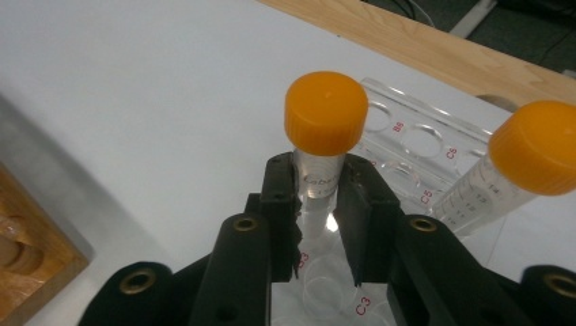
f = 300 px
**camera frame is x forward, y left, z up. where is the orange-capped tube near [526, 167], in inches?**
2.7, -2.2, 0.0

